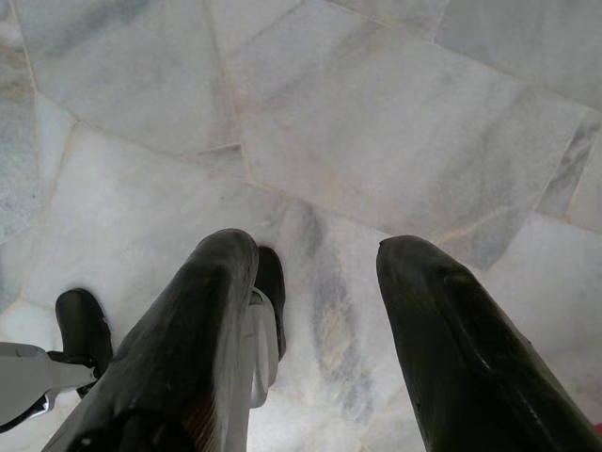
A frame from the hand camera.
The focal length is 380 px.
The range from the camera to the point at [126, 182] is 25 inches.
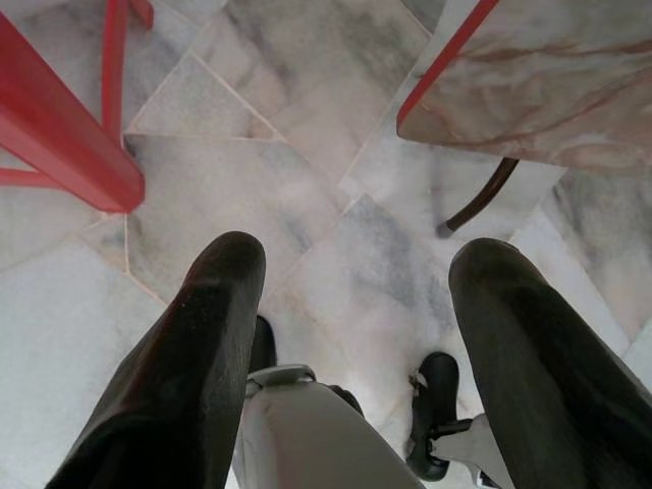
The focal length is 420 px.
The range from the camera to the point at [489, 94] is 14 inches.
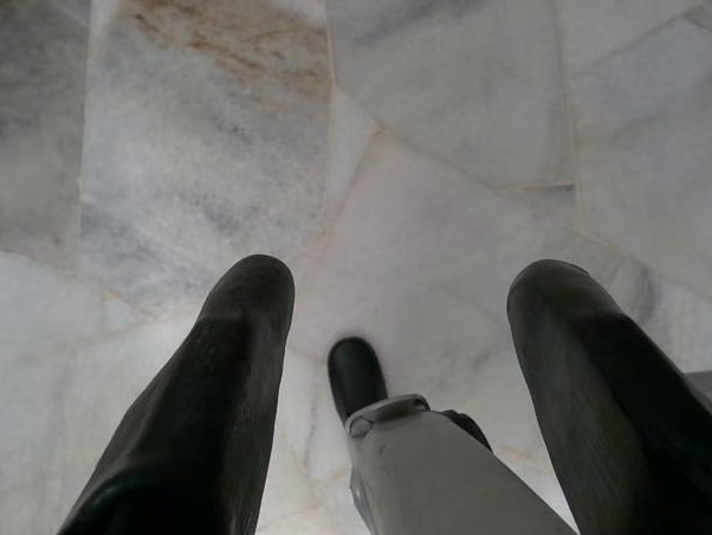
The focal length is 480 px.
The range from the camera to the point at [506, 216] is 26 inches.
